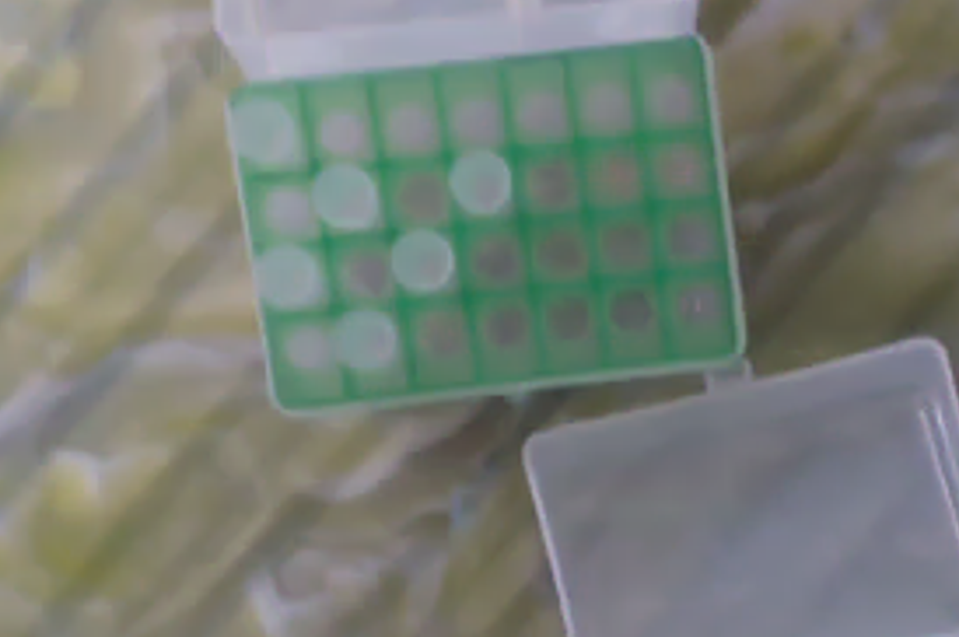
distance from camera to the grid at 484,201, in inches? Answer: 15.6
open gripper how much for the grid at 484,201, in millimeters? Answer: 82
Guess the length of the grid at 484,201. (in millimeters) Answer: 122
